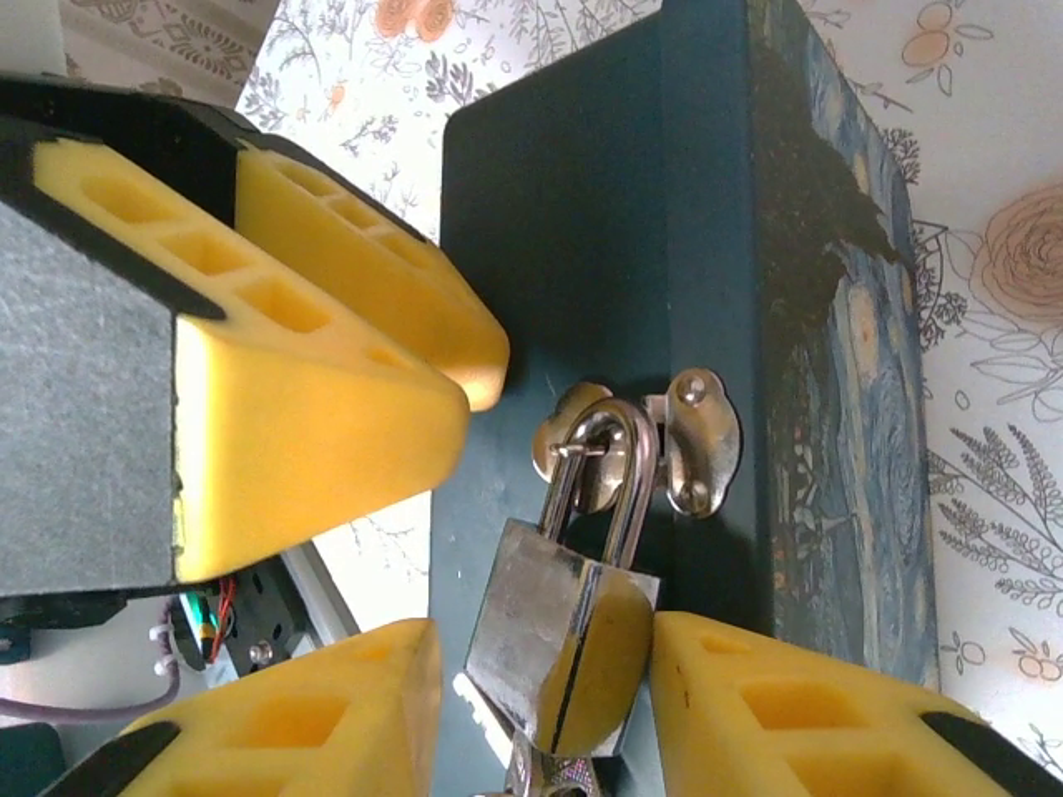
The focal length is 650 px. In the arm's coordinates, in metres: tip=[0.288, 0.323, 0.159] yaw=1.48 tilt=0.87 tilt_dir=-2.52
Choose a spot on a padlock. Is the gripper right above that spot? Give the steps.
Padlock: at (558, 648)
Going straight down, the gripper lands at: (544, 645)
Error right in the picture ~ 0.003 m
Error up in the picture ~ -0.001 m
Picture right, in the arm's axes = (cos(yaw), sin(yaw)) = (cos(1.48), sin(1.48)) = (0.091, 0.996)
Picture up, in the arm's axes = (-sin(yaw), cos(yaw)) = (-0.996, 0.091)
Move = error right * picture right + error up * picture up = 0.003 * (0.091, 0.996) + (-0.001) * (-0.996, 0.091) = (0.001, 0.003) m
Target = tip + move = (0.288, 0.323) + (0.001, 0.003) = (0.289, 0.326) m
Distance to move = sqrt(0.001**2 + 0.003**2) = 0.003 m
Lined up (within 0.02 m)? 0.003 < 0.02, so yes
